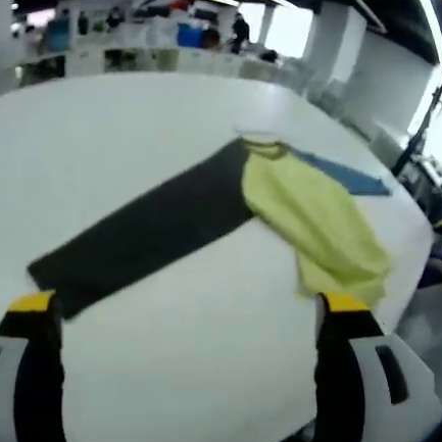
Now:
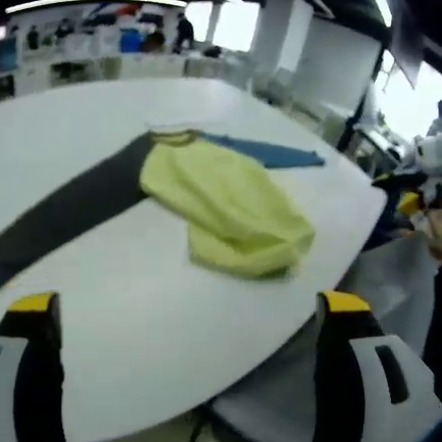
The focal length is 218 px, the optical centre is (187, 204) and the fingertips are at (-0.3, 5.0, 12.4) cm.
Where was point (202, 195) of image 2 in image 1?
[308, 220]
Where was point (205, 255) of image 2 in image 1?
[314, 287]
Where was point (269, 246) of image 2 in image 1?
[366, 280]
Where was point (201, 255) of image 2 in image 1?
[311, 287]
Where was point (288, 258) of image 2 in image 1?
[379, 293]
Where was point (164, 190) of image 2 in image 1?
[271, 210]
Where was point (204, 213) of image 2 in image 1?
[310, 240]
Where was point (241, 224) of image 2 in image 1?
[344, 254]
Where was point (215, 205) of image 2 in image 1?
[322, 232]
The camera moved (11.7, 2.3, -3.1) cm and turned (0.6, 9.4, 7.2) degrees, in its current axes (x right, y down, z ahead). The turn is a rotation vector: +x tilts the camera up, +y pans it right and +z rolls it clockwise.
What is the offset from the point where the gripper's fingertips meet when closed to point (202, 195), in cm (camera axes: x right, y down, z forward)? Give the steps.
Match in image 1: (308, 220)
Lens distortion: too large to triangulate
Depth: about 36.5 cm
Right of the camera = (x - centre x) * depth / focal length = (202 - 187) * 36.5 / 218 = 2.5 cm
Down from the camera = (y - centre y) * depth / focal length = (195 - 204) * 36.5 / 218 = -1.5 cm
Offset = (right, down, depth) - fingertips = (2.5, -1.5, 36.5) - (-0.3, 5.0, 12.4) = (2.8, -6.5, 24.1) cm
Between the fingers? no
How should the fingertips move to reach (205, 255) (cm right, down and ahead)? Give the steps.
Match in image 1: (314, 287)
Lens distortion: too large to triangulate
Depth: about 29.8 cm
Right of the camera: about 2.6 cm
Down from the camera: about 7.1 cm
Offset = (right, down, depth) - fingertips = (2.6, 7.1, 29.8) - (-0.3, 5.0, 12.4) = (2.9, 2.1, 17.4) cm
Between the fingers? no
